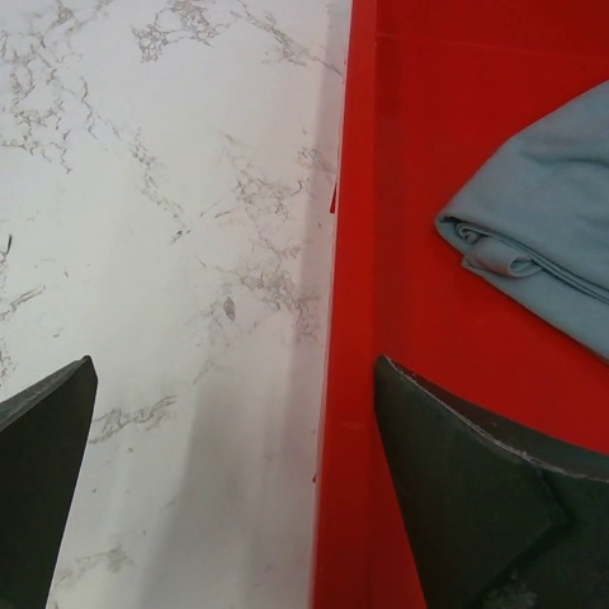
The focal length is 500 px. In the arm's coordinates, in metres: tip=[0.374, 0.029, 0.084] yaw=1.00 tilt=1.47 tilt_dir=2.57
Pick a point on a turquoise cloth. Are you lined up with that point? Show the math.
Turquoise cloth: at (547, 222)
Spot straight below the gripper: (227, 454)
Gap right in the image ~ 0.160 m
Gap up in the image ~ 0.108 m
Image right, in the arm's axes = (cos(yaw), sin(yaw)) = (cos(1.00), sin(1.00)) = (0.540, 0.841)
Image up, in the arm's axes = (-sin(yaw), cos(yaw)) = (-0.841, 0.540)
Move = gap right * image right + gap up * image up = 0.160 * (0.540, 0.841) + 0.108 * (-0.841, 0.540) = (-0.004, 0.193) m
New position = tip + move = (0.374, 0.029) + (-0.004, 0.193) = (0.370, 0.222) m
Distance to move = sqrt((-0.004)**2 + 0.193**2) = 0.193 m
Lined up (within 0.02 m)? 0.193 >= 0.02, so no
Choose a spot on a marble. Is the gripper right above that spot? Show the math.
Marble: at (72, 178)
Spot straight below the gripper: (227, 454)
Gap right in the image ~ -0.094 m
Gap up in the image ~ 0.163 m
Image right, in the arm's axes = (cos(yaw), sin(yaw)) = (cos(1.00), sin(1.00)) = (0.540, 0.841)
Image up, in the arm's axes = (-sin(yaw), cos(yaw)) = (-0.841, 0.540)
Move = gap right * image right + gap up * image up = -0.094 * (0.540, 0.841) + 0.163 * (-0.841, 0.540) = (-0.188, 0.009) m
New position = tip + move = (0.374, 0.029) + (-0.188, 0.009) = (0.186, 0.038) m
Distance to move = sqrt((-0.188)**2 + 0.009**2) = 0.188 m
Lined up (within 0.02 m)? 0.188 >= 0.02, so no
